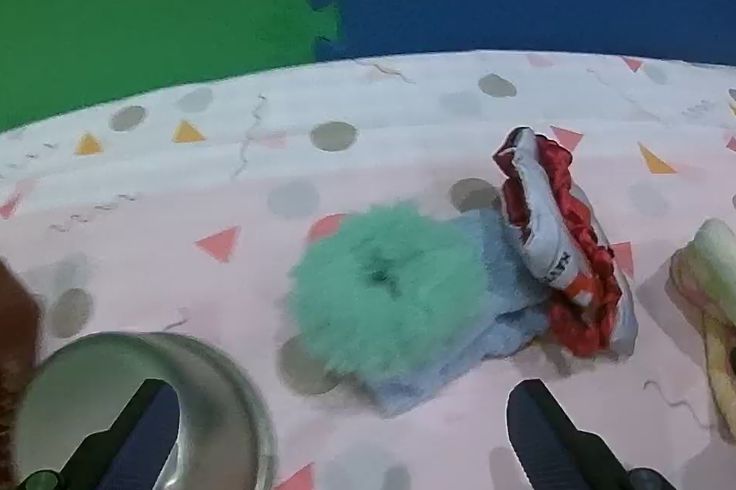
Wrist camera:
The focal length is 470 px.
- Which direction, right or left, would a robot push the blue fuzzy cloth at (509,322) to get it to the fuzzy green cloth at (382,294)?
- left
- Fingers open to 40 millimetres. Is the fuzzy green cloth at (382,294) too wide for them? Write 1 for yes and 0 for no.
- 1
